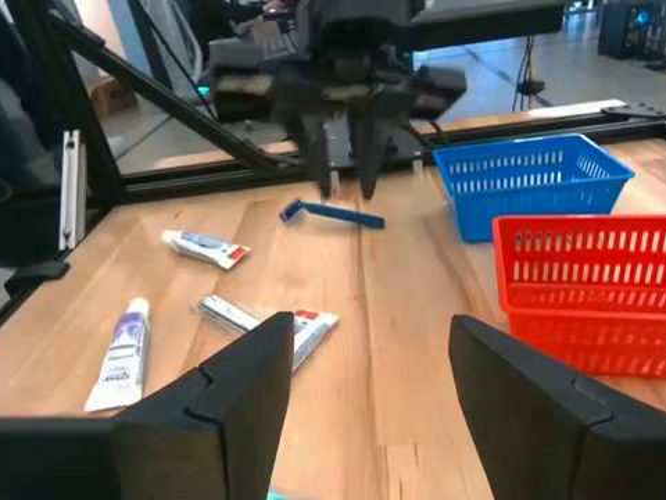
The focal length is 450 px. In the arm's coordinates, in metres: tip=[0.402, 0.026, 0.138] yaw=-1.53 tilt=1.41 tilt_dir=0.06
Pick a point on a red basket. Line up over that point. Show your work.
Red basket: pixel (643, 296)
Going straight down, the gripper lands: below the picture
Offset right in the picture ≈ 0.191 m
Offset up in the picture ≈ 0.178 m
Picture right, in the arm's axes = (cos(yaw), sin(yaw)) = (cos(-1.53), sin(-1.53)) = (0.041, -0.999)
Picture up, in the arm's axes = (-sin(yaw), cos(yaw)) = (0.999, 0.041)
Move = offset right × picture right + offset up × picture up = 0.191 × (0.041, -0.999) + 0.178 × (0.999, 0.041) = (0.186, -0.184) m
Goal = tip + move = (0.402, 0.026) + (0.186, -0.184) = (0.588, -0.158) m
Length of the move = √(0.186² + (-0.184)²) = 0.262 m
Lined up to begin with (within 0.02 m)? 0.262 ≥ 0.02, so no
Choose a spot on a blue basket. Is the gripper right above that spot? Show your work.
Blue basket: pixel (559, 167)
Going straight down, the gripper lands: below the picture
Offset right in the picture ≈ 0.202 m
Offset up in the picture ≈ 0.355 m
Picture right, in the arm's axes = (cos(yaw), sin(yaw)) = (cos(-1.53), sin(-1.53)) = (0.041, -0.999)
Picture up, in the arm's axes = (-sin(yaw), cos(yaw)) = (0.999, 0.041)
Move = offset right × picture right + offset up × picture up = 0.202 × (0.041, -0.999) + 0.355 × (0.999, 0.041) = (0.363, -0.187) m
Goal = tip + move = (0.402, 0.026) + (0.363, -0.187) = (0.765, -0.161) m
Length of the move = √(0.363² + (-0.187)²) = 0.408 m
Lined up (within 0.02 m)? 0.408 ≥ 0.02, so no
